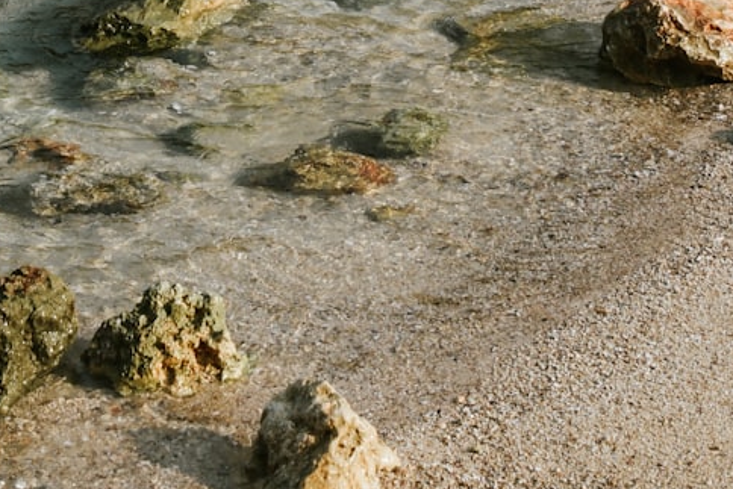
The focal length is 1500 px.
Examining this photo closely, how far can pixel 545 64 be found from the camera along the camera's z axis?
23.5 ft

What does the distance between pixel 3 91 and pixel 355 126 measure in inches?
65.9

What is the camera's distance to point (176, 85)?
695 cm

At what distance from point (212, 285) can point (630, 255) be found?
5.14 feet

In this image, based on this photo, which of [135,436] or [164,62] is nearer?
[135,436]

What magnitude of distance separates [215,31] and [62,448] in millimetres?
3159

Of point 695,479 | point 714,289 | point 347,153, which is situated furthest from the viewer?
point 347,153

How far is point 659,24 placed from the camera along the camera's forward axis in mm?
6784

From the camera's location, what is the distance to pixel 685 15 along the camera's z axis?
267 inches

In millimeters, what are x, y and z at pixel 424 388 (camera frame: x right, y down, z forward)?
(190, 474, 5023)

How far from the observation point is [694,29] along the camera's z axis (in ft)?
22.2

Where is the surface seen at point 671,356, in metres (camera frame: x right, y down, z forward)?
(1.00, 0.36, 5.05)

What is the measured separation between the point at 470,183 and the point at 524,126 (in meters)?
0.58

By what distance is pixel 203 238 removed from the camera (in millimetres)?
5859

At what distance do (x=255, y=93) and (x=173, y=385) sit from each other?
2.26 meters

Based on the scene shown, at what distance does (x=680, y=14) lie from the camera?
6.78 metres

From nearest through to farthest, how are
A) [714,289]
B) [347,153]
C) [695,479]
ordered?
[695,479] → [714,289] → [347,153]

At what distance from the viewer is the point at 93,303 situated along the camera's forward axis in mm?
5463

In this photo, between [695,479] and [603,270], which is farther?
[603,270]

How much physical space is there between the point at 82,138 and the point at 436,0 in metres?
2.19

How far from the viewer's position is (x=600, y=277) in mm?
5574

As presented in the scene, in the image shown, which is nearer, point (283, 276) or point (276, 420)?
point (276, 420)

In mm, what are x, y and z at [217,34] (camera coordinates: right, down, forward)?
(-740, -1045, 7362)
